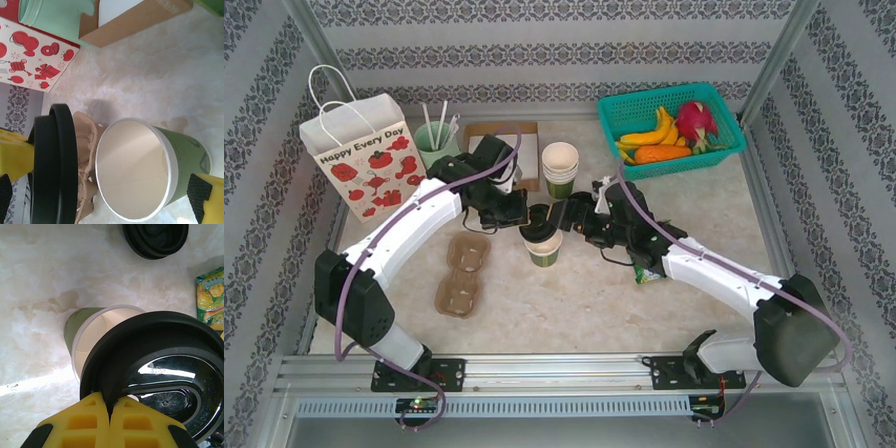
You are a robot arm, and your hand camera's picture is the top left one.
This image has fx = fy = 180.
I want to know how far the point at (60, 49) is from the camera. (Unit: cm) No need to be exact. Depth: 46 cm.
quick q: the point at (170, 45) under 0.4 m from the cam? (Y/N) Y
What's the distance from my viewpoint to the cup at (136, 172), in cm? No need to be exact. I'd say 20 cm.
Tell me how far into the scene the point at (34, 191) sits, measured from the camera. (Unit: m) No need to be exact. Around 0.09 m.
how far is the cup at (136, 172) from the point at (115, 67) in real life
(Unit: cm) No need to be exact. Looks like 22 cm.
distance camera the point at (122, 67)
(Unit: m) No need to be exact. Its depth is about 0.35 m.
